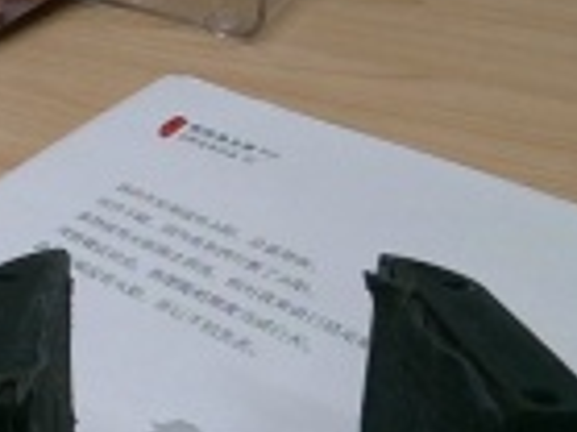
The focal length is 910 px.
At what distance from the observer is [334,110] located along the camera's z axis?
30.8 centimetres

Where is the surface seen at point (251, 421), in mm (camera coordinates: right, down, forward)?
(-6, 33, 144)

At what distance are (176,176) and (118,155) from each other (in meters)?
0.016

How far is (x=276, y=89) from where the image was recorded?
317 millimetres

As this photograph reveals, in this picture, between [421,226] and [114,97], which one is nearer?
[421,226]

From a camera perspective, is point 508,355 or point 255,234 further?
point 255,234

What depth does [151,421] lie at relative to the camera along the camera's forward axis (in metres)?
0.142

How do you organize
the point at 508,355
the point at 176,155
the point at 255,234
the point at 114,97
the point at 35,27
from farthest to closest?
the point at 35,27 → the point at 114,97 → the point at 176,155 → the point at 255,234 → the point at 508,355

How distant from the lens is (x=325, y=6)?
0.376 meters

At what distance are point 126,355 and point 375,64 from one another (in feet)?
0.674

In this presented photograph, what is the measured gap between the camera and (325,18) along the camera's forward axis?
366 mm

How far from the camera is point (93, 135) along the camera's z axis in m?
0.212

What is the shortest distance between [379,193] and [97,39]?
0.182 metres

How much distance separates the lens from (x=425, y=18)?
1.213 feet

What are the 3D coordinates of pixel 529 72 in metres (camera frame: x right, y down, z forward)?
(0.082, -0.049, 0.337)

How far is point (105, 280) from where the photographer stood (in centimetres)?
17.0

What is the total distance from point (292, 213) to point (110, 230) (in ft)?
0.124

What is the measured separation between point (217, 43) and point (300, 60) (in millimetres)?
33

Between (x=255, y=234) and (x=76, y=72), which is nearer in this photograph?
(x=255, y=234)

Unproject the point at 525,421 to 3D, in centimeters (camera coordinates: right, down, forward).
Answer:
(1.8, 1.6, 7.3)

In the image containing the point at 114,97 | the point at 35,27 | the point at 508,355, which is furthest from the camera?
the point at 35,27

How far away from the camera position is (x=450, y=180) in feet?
0.667

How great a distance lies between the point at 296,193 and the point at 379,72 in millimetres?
145
